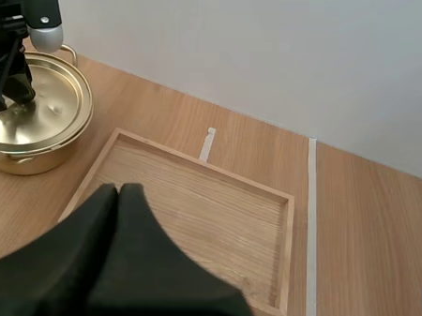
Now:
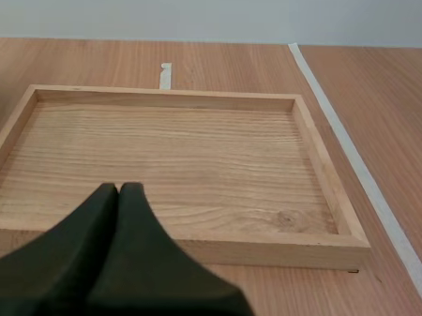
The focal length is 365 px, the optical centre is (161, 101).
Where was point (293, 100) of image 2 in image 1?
[287, 199]
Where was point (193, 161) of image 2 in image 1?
[205, 222]
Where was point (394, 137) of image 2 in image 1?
[347, 248]
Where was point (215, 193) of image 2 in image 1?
[211, 250]
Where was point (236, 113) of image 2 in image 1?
[246, 194]
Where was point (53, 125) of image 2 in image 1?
[125, 163]
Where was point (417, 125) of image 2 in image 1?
[369, 244]
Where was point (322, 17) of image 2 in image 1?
[341, 129]
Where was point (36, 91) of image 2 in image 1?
[119, 134]
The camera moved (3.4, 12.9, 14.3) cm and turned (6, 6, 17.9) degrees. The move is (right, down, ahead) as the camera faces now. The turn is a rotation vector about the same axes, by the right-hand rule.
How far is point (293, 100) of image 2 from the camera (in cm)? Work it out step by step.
Same point in image 1: (287, 199)
Lens distortion: small
With the camera's turn undone = (287, 199) rotated by (-6, -6, -17.9) degrees = (278, 199)
Parallax in y = 199 - 100 = 99 px
Pixels from centre = 199 - 101 = 98 px
Depth = (focal length * move down - pixels from centre * move ahead) / parallax = (365 * 12.9 - 98 * 14.3) / 99 = (4708.5 - 1401.4) / 99 = 3307.1 / 99 = 33.4 cm
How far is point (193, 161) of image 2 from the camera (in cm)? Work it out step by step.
Same point in image 1: (205, 222)
Lens distortion: small
With the camera's turn undone = (205, 222) rotated by (-6, -6, -17.9) degrees = (210, 249)
Parallax in y = 249 - 161 = 88 px
Pixels from centre = 249 - 101 = 148 px
Depth = (focal length * move down - pixels from centre * move ahead) / parallax = (365 * 12.9 - 148 * 14.3) / 88 = (4708.5 - 2116.4) / 88 = 2592.1 / 88 = 29.5 cm
